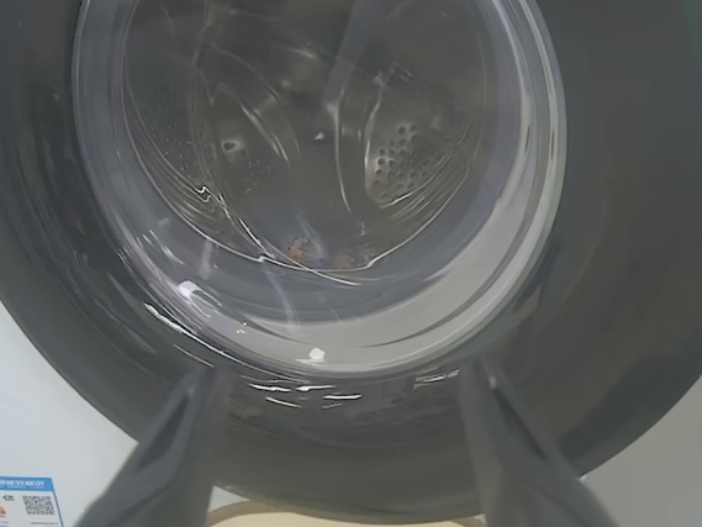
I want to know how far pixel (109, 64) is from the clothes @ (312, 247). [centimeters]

18.7

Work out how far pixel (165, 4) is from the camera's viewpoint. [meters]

0.372

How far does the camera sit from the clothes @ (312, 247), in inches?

18.2

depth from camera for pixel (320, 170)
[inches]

17.3

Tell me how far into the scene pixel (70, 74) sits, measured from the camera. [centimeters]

37.3

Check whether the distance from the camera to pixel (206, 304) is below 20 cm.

No.

